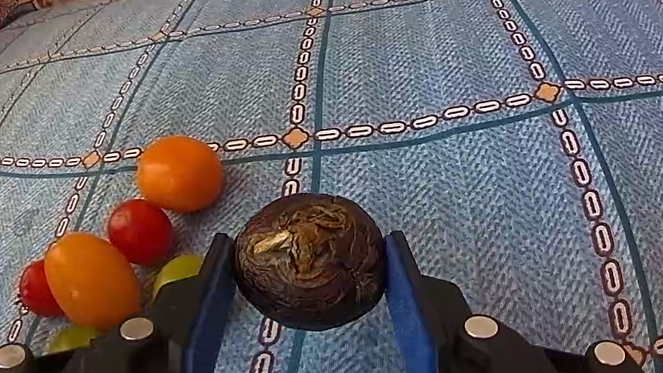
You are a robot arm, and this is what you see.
If a divider is placed between the dark wrinkled fruit at (311, 255) and the green tomato at (71, 333), on which side of it in the image does the dark wrinkled fruit at (311, 255) end up, right or left? right
Someone faces the lens and wants the dark wrinkled fruit at (311, 255). Starting from the green tomato at (71, 333), which way should they reach, their left or right? left
